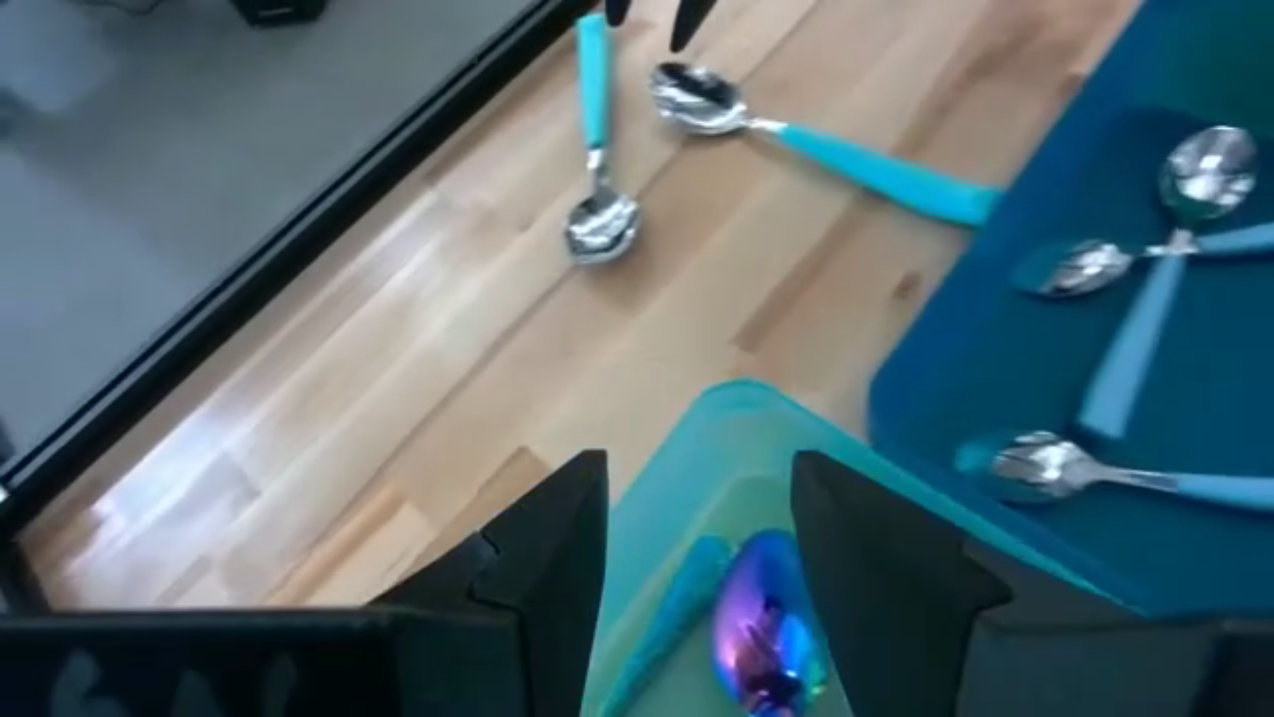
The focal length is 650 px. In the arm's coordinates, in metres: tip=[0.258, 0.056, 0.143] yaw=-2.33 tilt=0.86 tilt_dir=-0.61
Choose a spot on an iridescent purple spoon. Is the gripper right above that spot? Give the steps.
Iridescent purple spoon: at (767, 628)
Going straight down, the gripper lands at: (738, 599)
Error right in the image ≈ 0.009 m
Error up in the image ≈ -0.009 m
Image right, in the arm's axes = (cos(yaw), sin(yaw)) = (cos(-2.33), sin(-2.33)) = (-0.688, -0.725)
Image up, in the arm's axes = (-sin(yaw), cos(yaw)) = (0.725, -0.688)
Move = error right × image right + error up × image up = 0.009 × (-0.688, -0.725) + (-0.009) × (0.725, -0.688) = (-0.013, 0.000) m
New position = tip + move = (0.258, 0.056) + (-0.013, 0.000) = (0.245, 0.056) m
Distance to move = √((-0.013)² + 0.000²) = 0.013 m
Lined up (within 0.02 m)? 0.013 < 0.02, so yes
